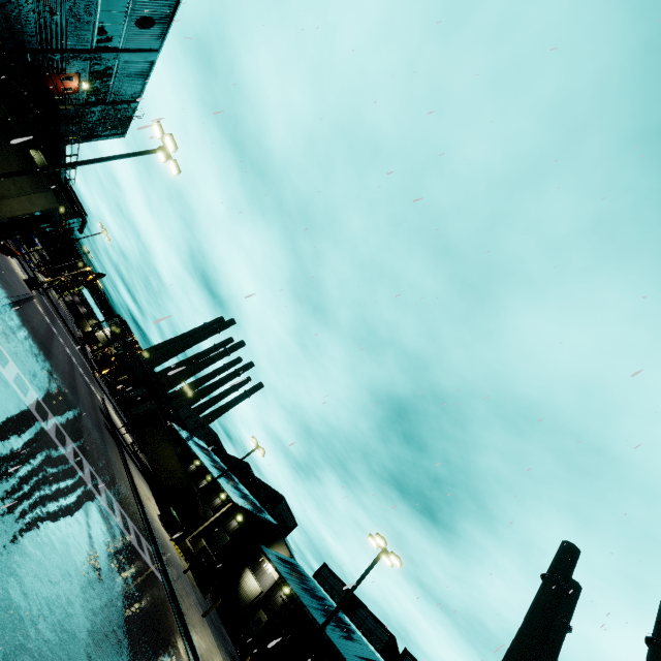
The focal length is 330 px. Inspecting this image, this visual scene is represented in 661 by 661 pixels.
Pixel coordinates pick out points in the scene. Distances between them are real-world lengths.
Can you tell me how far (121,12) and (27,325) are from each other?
2069 centimetres

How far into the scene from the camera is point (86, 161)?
1486 centimetres

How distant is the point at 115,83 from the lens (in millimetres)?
25312

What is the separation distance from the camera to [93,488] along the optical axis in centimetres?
1493

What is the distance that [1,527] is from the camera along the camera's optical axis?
6684 millimetres

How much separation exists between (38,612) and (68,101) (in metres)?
33.8

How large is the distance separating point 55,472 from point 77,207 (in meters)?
90.0

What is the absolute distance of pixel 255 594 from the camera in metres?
34.6

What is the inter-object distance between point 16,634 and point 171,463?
33.9m

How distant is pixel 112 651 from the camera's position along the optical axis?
26.1 feet

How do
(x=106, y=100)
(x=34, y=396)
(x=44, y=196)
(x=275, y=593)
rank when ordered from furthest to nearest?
(x=275, y=593) → (x=106, y=100) → (x=44, y=196) → (x=34, y=396)

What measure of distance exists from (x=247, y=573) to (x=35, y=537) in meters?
32.8

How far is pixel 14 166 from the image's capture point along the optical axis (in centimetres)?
1922

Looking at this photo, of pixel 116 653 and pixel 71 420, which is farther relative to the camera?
pixel 71 420

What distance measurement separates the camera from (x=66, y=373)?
28.1 m

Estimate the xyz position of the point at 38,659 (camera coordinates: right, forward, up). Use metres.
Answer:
(-4.87, 5.51, -5.49)

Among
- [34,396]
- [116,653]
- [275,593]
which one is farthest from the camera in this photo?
[275,593]

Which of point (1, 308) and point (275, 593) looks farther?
point (275, 593)

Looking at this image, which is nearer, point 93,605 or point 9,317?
point 93,605

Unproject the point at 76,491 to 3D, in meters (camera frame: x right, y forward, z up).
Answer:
(-9.58, 12.48, -6.07)

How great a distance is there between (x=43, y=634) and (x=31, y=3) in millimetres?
25428

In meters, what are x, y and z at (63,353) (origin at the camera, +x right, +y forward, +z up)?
(-27.72, 34.31, -2.41)

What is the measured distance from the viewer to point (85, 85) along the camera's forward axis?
23.9 meters
